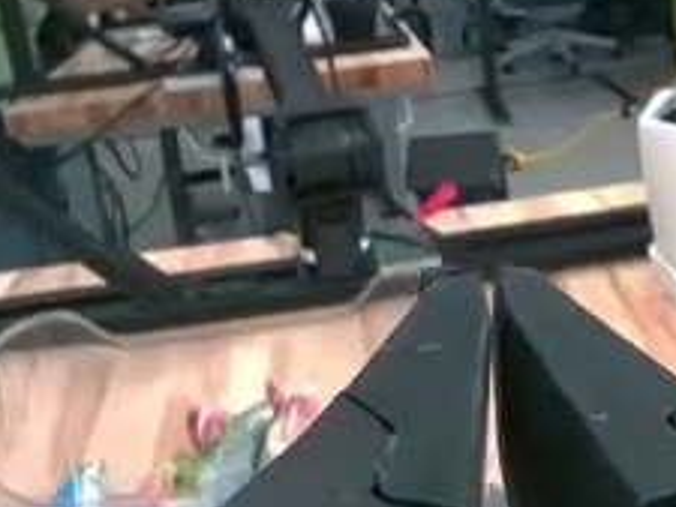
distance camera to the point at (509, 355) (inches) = 3.6
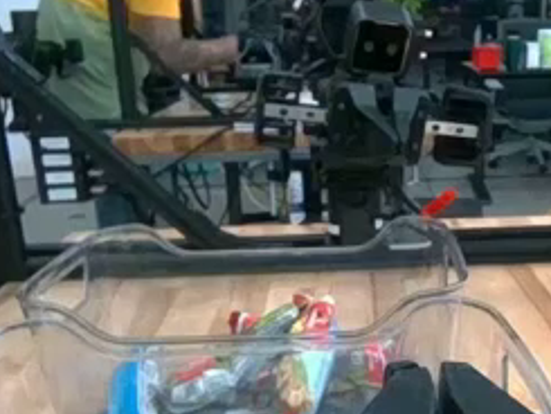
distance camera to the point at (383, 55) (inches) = 23.0
